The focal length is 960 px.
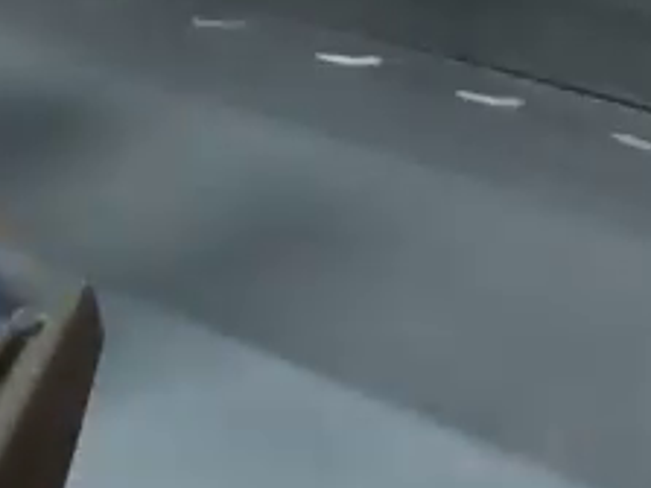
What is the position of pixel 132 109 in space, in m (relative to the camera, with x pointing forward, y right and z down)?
(0.549, -0.105, -0.073)

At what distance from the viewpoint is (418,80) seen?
1.814 feet

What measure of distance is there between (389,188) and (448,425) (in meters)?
0.157

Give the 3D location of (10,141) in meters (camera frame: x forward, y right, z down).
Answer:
(0.526, -0.165, -0.052)

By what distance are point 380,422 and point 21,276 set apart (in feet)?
0.585

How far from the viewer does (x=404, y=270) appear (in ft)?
1.414

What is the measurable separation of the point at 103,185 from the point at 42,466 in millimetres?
396

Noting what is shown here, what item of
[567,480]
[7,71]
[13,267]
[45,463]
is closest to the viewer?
[45,463]

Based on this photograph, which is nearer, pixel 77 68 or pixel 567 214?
pixel 567 214

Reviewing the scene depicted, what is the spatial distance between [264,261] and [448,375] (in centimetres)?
10.9

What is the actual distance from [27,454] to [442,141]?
0.421 meters

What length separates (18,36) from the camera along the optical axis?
623 millimetres

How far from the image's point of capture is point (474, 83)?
543 mm

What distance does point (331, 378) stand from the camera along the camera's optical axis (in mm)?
378

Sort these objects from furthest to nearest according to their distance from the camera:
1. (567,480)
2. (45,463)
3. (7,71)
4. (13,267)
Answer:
(7,71)
(13,267)
(567,480)
(45,463)

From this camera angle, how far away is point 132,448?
1.153 feet

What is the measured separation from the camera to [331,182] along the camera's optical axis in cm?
48.6

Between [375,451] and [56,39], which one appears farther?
[56,39]

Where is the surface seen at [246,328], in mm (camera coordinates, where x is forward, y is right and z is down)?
(404, -32, 36)

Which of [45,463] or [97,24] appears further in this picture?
[97,24]

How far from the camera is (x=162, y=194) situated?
1.591 ft

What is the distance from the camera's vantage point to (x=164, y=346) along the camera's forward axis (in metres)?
0.397

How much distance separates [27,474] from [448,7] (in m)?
0.474
